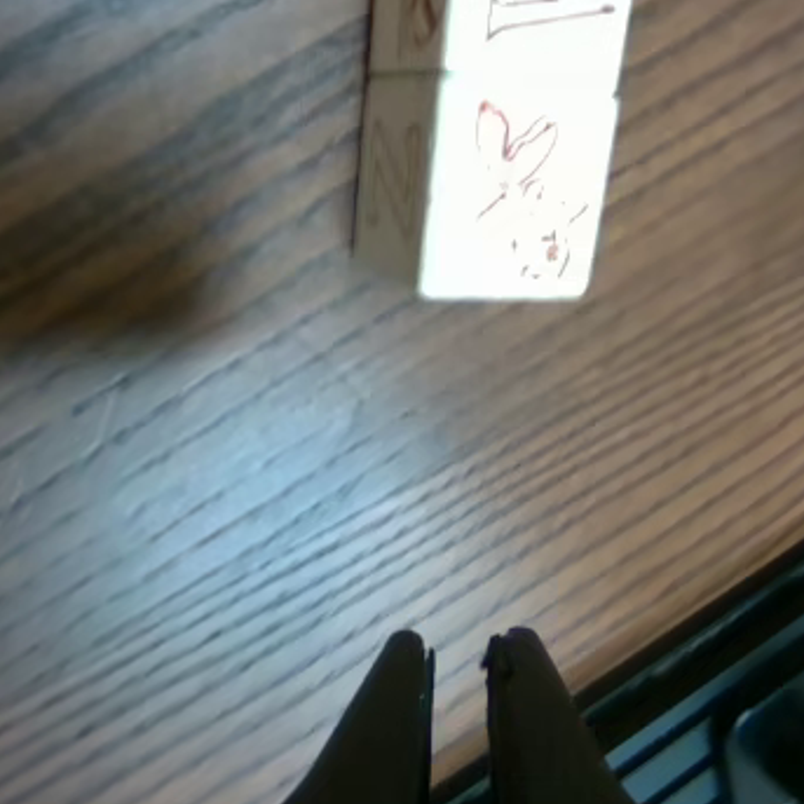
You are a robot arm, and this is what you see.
What's the actual width across the pale block at pixel (484,153)?
1) 15.5 cm
2) 3.9 cm
3) 6.2 cm
4) 9.8 cm
Answer: 2) 3.9 cm
Depth reading at the pale block at pixel (484,153)?
1) 21.1 cm
2) 83.7 cm
3) 42.0 cm
4) 10.6 cm
Answer: 4) 10.6 cm
